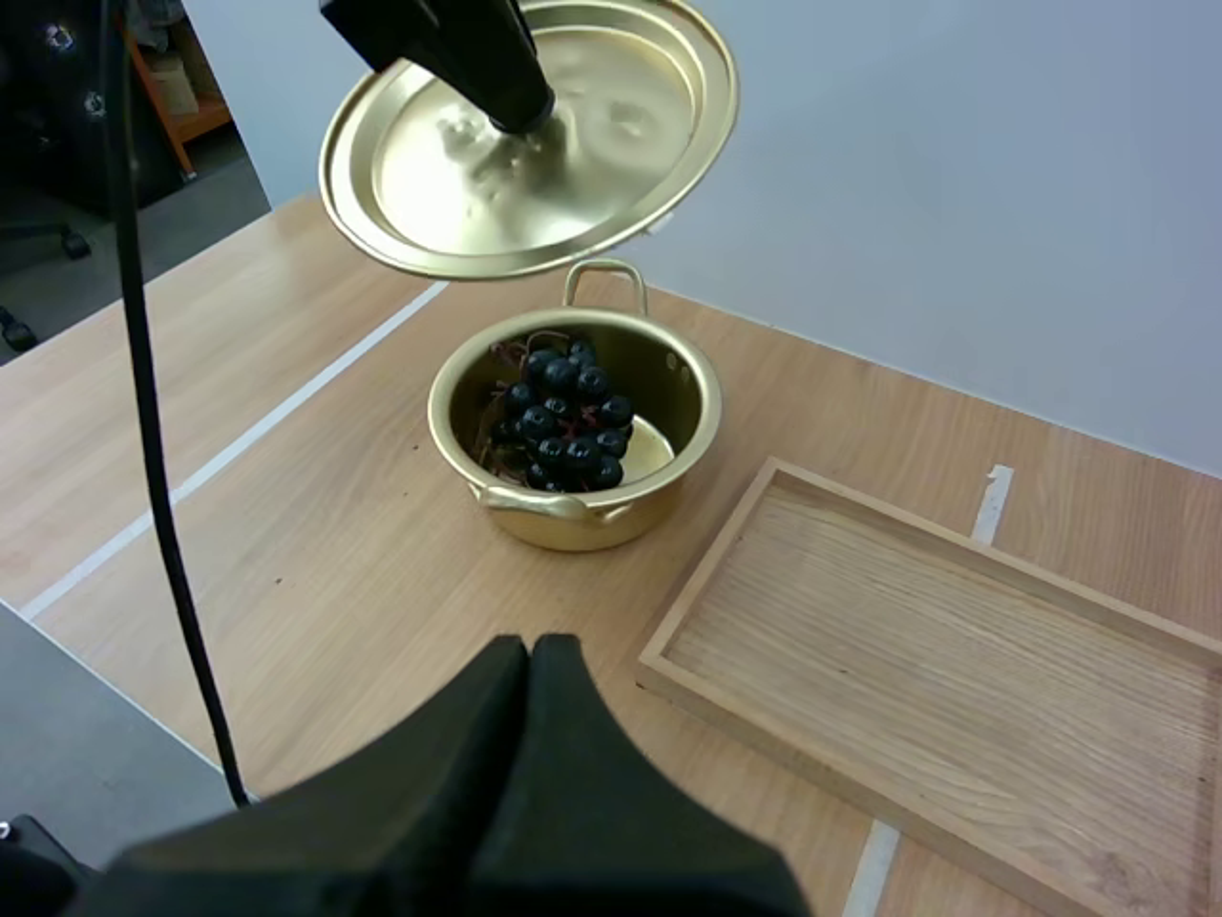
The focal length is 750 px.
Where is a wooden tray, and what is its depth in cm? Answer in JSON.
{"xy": [1003, 711], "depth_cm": 35.9}
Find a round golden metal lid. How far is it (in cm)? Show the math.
Pixel: (443, 195)
Opposite edges: (342, 229), (727, 51)
Apparent span = sqrt((727 - 342)**2 + (229 - 51)**2) = 424 px
Real span ~ 16.6 cm
Distance from the camera = focal length * real span / apparent span = 750 * 16.6 / 424 = 29.4 cm
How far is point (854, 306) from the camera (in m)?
0.526
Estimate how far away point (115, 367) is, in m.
0.554
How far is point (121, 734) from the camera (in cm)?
112.5
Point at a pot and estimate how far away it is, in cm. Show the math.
Pixel: (655, 367)
Opposite edges: (509, 319), (660, 521)
Apparent span = sqrt((660 - 509)**2 + (521 - 319)**2) = 252 px
Real span ~ 16.0 cm
Distance from the camera = focal length * real span / apparent span = 750 * 16.0 / 252 = 47.6 cm
